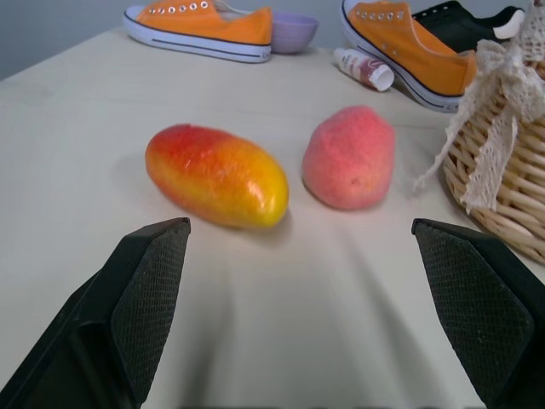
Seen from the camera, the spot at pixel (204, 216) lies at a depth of 20.1 centimeters.
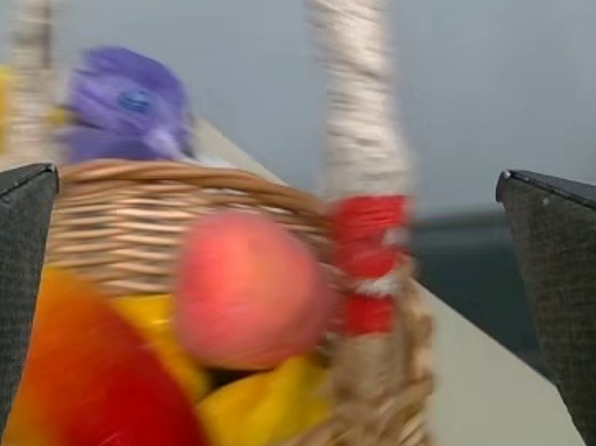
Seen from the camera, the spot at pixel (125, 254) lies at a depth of 29.8 centimeters.
